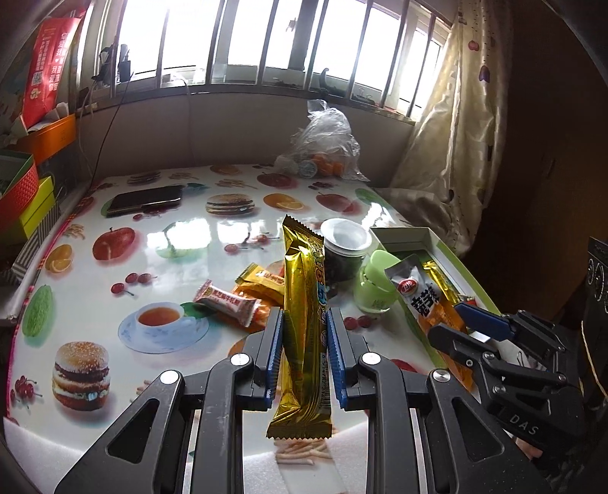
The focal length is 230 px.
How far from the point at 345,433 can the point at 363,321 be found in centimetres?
13.9

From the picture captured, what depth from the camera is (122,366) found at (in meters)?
0.164

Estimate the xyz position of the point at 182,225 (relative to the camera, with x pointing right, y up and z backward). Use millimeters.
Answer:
(-197, 49, -347)

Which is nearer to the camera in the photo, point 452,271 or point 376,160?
point 452,271

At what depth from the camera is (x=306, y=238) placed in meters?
0.147

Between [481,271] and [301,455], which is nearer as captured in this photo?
[301,455]

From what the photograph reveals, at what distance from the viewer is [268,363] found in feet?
0.254

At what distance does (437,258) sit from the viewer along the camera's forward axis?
38.7cm

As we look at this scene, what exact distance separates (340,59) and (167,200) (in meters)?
0.677

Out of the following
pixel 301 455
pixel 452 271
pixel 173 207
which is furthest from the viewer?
pixel 173 207

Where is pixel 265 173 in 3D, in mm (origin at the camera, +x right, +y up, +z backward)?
(-93, 208, -562)

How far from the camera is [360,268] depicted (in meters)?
0.283

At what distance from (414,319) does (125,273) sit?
39.1 cm

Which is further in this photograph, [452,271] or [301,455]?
[452,271]

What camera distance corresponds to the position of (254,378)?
74 millimetres

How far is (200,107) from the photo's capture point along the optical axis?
0.479 metres

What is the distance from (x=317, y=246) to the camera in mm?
148

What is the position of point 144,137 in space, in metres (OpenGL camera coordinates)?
(-0.414, 0.309, -0.454)

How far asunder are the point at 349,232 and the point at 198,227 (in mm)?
235

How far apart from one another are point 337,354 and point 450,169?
759 mm

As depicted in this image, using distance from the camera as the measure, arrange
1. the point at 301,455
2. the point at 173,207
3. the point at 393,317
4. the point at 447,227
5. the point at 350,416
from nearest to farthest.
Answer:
the point at 301,455 → the point at 350,416 → the point at 393,317 → the point at 173,207 → the point at 447,227

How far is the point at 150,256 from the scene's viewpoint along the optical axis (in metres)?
0.283

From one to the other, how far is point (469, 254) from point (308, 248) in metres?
1.010
